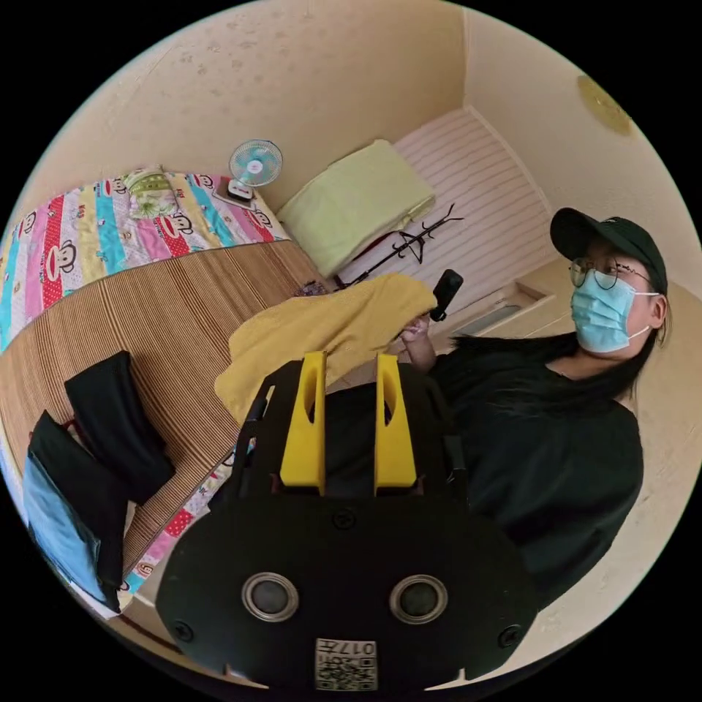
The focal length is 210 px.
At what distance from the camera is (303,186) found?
6.023 feet

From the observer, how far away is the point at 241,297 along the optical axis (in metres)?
0.921

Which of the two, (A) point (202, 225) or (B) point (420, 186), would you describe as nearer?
(A) point (202, 225)

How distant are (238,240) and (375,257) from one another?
6.081ft

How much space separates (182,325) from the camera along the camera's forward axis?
0.643 m

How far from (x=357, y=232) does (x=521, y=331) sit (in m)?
1.934

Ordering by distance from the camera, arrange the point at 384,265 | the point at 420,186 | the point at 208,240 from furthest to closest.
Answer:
the point at 384,265, the point at 420,186, the point at 208,240

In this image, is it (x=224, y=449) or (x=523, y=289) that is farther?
(x=523, y=289)

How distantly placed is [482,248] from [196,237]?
286.5 centimetres

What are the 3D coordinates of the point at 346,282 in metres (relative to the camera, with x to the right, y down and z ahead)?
(-0.120, -1.034, 2.685)

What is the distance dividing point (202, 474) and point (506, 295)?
329.3cm

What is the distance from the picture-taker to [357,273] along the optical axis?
8.708 ft

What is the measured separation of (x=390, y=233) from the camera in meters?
2.261

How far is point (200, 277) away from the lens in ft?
2.503

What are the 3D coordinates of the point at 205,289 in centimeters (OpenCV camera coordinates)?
(-69.2, -32.1, 77.1)

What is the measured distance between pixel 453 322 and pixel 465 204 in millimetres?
1577

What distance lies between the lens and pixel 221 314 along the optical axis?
806 mm

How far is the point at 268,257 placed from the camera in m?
1.175

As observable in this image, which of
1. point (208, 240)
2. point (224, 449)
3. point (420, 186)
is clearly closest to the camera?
point (224, 449)

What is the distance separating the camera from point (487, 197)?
68.47 inches

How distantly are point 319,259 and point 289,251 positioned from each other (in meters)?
1.024

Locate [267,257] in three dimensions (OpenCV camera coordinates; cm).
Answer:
(-56.7, -65.0, 116.2)
